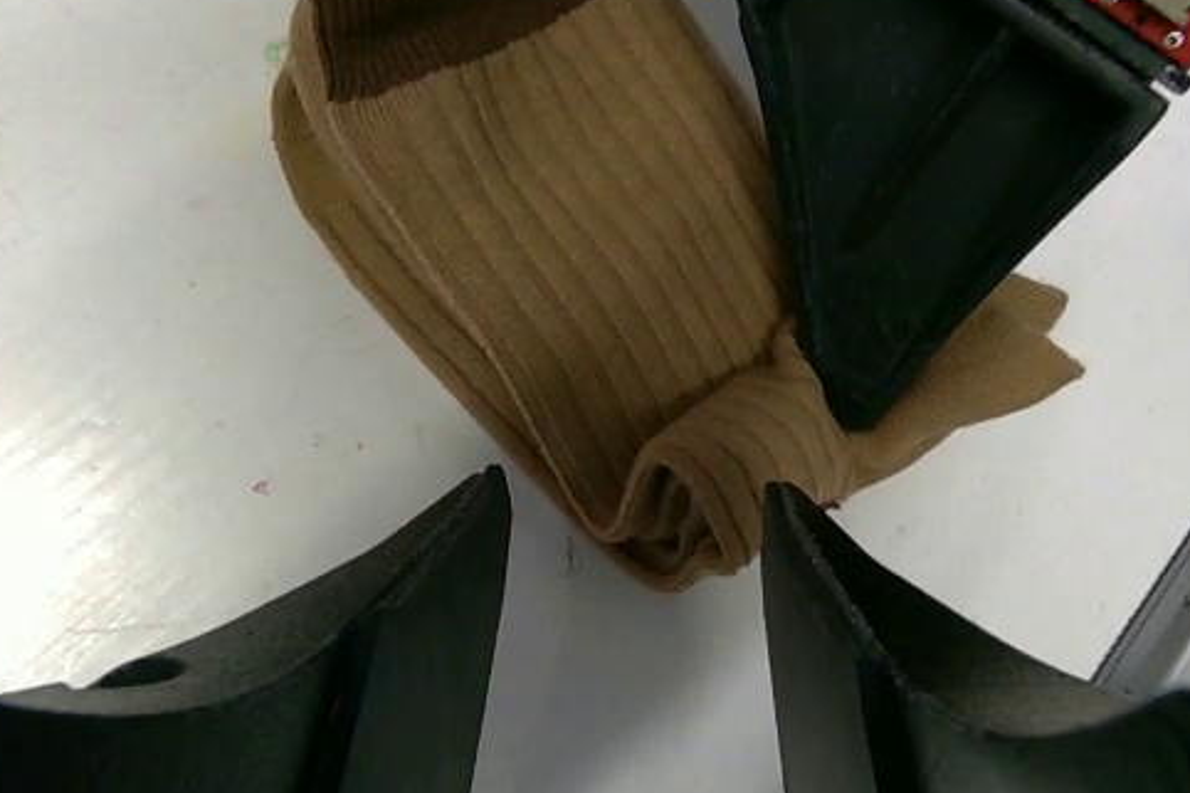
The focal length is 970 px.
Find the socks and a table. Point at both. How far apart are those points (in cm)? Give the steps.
Socks: pixel (539, 206), depth ≈ 18.0 cm
Table: pixel (82, 403), depth ≈ 15.8 cm
Offset across the image ≈ 8.2 cm
Depth offset = 18.0 − 15.8 = 2.2 cm
Total distance = √(offset across the image² + depth offset²) = √(8.2² + 2.2²) = 8.5 cm
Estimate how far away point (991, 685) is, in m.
0.072
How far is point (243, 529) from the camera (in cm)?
16.4
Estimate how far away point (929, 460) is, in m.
0.216
